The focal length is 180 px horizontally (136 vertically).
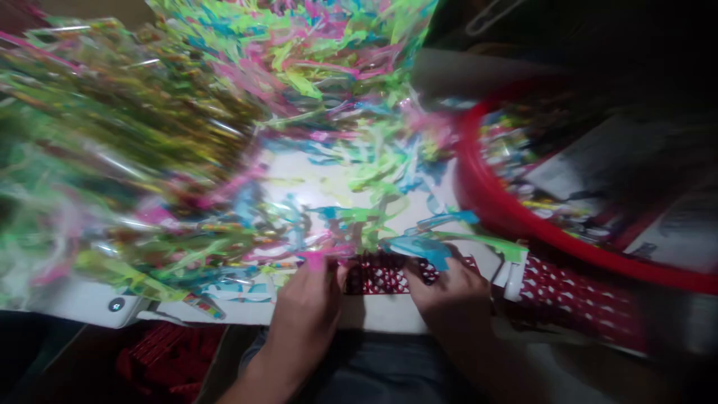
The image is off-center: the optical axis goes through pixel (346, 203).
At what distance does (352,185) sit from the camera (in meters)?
0.32

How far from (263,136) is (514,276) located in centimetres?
47.4

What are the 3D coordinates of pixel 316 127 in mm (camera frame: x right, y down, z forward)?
(-60, -204, 360)

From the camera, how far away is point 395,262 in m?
0.27

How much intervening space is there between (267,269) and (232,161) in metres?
0.26

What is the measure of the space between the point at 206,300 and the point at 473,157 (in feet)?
1.39

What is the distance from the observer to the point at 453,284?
17.1 cm

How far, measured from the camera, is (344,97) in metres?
0.33

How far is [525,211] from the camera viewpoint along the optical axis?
6.72 inches

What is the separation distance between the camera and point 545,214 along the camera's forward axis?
0.549 ft

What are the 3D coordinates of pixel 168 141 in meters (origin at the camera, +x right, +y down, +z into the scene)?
(-0.246, -0.114, 0.244)

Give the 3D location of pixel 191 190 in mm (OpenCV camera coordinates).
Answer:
(-217, -24, 249)

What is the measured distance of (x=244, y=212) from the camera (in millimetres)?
254

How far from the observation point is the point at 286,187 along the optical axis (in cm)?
32.9

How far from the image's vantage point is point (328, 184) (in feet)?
1.07
